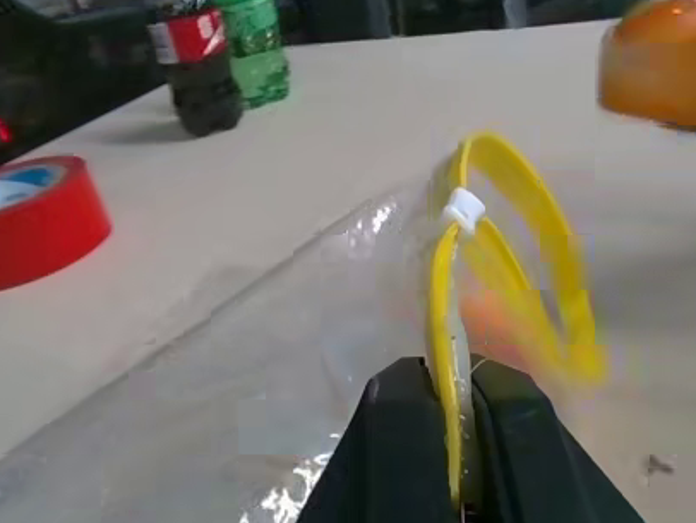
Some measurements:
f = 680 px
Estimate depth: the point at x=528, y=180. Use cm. 16.8
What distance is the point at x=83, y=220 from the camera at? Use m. 0.423
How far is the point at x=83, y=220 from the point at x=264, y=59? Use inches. 10.3
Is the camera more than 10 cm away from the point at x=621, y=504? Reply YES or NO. NO
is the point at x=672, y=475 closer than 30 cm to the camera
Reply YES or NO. YES
